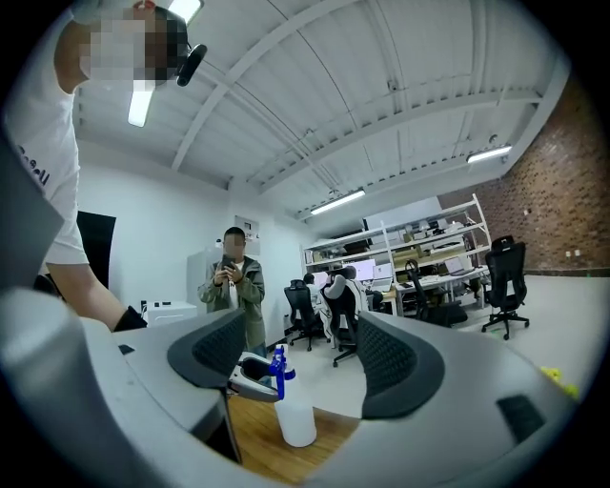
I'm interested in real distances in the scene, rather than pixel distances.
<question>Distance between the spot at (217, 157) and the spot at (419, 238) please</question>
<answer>3.6m</answer>
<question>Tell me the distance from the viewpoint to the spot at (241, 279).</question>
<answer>0.9m</answer>
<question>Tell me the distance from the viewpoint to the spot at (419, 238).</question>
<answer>2.2m</answer>
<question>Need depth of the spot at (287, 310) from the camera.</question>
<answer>2.5m</answer>
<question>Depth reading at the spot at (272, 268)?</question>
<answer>2.4m</answer>
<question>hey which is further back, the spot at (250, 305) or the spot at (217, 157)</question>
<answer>the spot at (217, 157)</answer>
